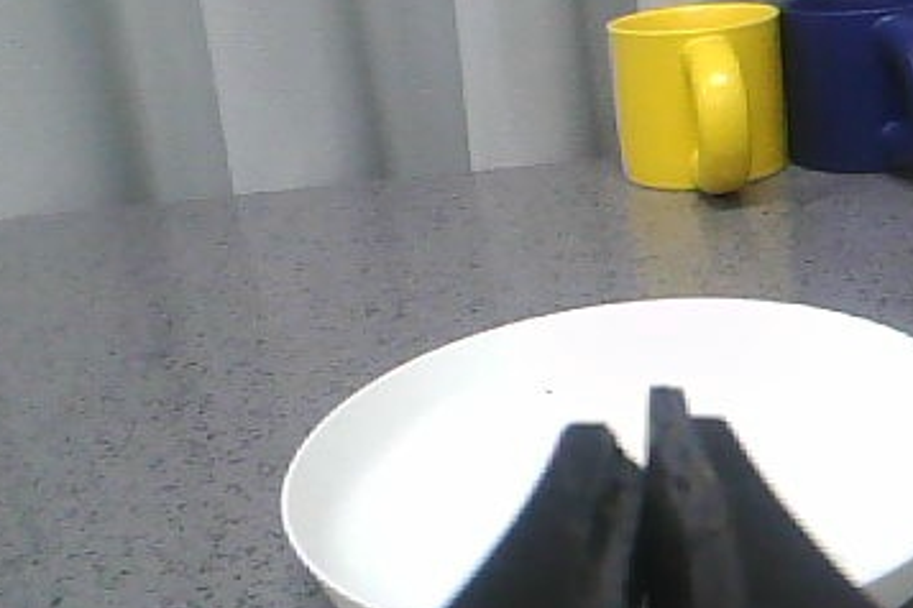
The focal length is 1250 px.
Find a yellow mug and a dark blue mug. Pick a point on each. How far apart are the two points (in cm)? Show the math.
Yellow mug: at (696, 67), depth ≈ 59.2 cm
Dark blue mug: at (873, 54), depth ≈ 60.4 cm
Gap in the image plane ≈ 8.6 cm
Depth gap = 60.4 - 59.2 = 1.2 cm
Straight-line distance = √(gap in the image plane² + depth gap²) = √(8.6² + 1.2²) = 8.7 cm
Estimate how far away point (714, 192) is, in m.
0.601
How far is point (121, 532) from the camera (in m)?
0.353
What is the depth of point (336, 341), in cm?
48.0
